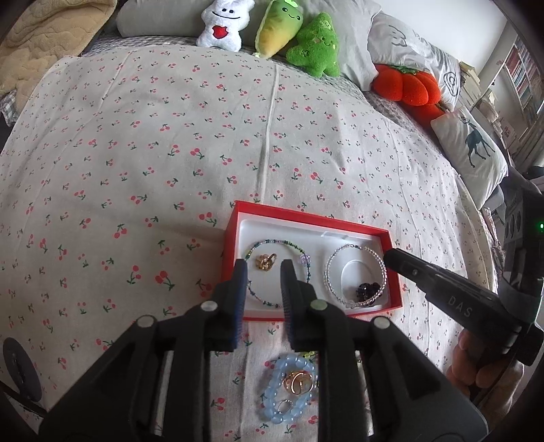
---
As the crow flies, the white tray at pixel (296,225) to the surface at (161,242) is 13 cm.
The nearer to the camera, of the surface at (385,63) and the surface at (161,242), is the surface at (161,242).
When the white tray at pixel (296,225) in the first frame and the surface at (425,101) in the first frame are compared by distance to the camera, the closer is the white tray at pixel (296,225) in the first frame.
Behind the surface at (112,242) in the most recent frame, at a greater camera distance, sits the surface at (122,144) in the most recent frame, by 5 cm.
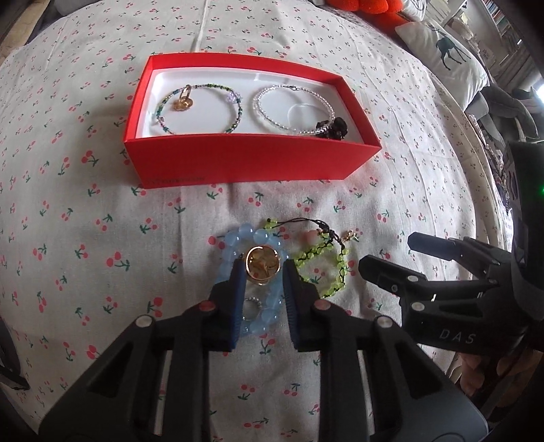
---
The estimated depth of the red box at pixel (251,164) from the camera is 14 cm.
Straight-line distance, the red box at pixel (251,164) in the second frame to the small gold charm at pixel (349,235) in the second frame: 10 cm.
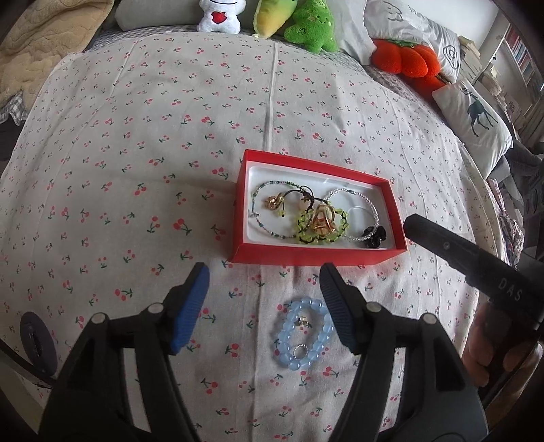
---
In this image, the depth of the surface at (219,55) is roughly 30 cm.
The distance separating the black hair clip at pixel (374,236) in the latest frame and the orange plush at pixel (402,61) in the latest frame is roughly 77 cm.
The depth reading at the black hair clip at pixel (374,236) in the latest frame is 19 cm.
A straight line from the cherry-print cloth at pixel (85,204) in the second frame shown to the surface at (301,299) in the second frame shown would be 16 cm long.
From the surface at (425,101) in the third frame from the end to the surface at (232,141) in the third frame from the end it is 76 cm.
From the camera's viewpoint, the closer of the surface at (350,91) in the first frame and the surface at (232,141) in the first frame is the surface at (232,141) in the first frame.
